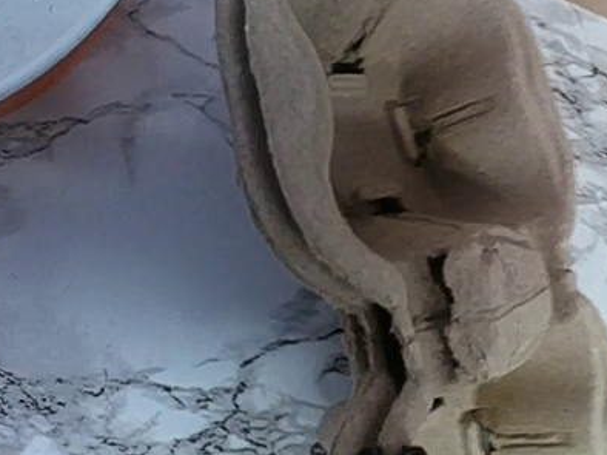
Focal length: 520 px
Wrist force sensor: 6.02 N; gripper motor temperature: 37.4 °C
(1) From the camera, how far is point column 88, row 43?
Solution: approximately 11.1cm
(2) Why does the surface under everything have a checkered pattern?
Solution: It's marbled, not checkered.
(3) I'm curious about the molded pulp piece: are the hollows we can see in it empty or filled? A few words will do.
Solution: They look empty.
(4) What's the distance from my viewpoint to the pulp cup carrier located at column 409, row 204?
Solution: approximately 16.7cm
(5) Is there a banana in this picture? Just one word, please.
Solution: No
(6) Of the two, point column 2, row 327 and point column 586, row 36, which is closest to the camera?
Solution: point column 2, row 327
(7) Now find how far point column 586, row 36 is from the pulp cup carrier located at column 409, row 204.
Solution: approximately 14.2cm
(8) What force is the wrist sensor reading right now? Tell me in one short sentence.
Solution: The wrist force sensor reads 6.02 N.
